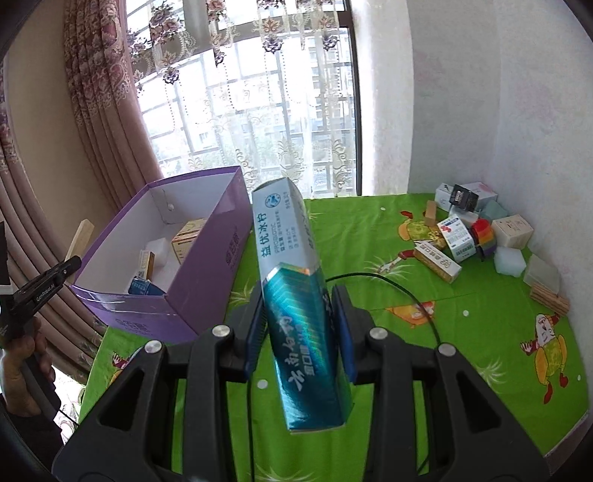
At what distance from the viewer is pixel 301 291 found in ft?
0.322

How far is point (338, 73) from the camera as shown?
0.573 m

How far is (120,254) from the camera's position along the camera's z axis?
34.8 centimetres

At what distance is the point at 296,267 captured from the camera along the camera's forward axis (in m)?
0.104

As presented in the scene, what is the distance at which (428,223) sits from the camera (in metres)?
0.379

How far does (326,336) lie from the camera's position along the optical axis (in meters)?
0.090

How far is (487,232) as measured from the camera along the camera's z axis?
265 mm

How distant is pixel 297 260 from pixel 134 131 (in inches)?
30.51

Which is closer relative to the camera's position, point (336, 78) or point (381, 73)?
point (381, 73)

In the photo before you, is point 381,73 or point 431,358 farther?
point 381,73

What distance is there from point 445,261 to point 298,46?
2.301 ft

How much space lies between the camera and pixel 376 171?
0.744 metres

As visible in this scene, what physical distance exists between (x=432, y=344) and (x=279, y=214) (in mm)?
244

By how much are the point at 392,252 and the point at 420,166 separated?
0.220 m

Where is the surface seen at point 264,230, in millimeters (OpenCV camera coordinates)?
(-17, -6, 121)

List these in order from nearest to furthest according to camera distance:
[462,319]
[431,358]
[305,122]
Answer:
[431,358], [462,319], [305,122]

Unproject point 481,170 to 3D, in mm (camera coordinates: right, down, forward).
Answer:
(443, -164, 403)

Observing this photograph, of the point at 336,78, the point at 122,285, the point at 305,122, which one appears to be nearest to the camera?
the point at 122,285

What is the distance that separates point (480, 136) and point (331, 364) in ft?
1.805

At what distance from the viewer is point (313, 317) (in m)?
0.092

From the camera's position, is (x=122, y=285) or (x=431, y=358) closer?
(x=431, y=358)

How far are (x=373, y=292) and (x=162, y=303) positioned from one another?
256 mm

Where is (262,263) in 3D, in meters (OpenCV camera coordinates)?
(-0.016, 0.011, 0.112)
